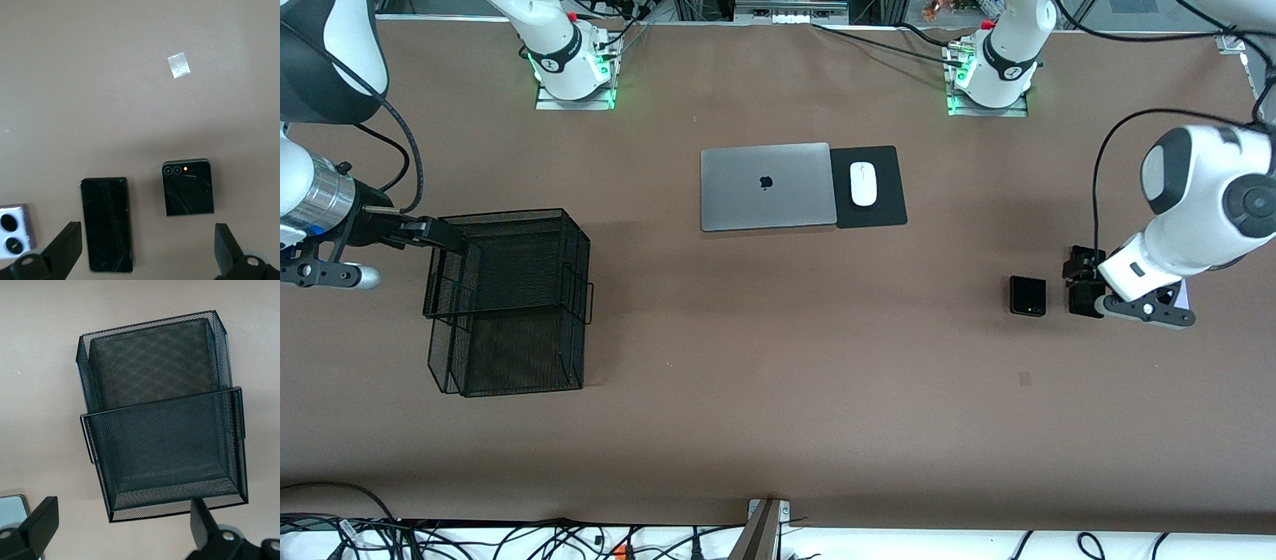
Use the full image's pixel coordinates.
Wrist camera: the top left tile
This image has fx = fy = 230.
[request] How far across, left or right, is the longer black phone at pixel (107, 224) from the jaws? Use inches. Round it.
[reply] It comes to 3 in left.
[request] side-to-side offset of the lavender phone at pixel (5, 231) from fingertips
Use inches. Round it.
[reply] About 10 in left, I think.
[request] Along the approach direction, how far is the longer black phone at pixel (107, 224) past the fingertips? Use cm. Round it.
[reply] Around 18 cm to go.
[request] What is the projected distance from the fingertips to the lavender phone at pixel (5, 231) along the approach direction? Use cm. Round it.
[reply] 19 cm or so.
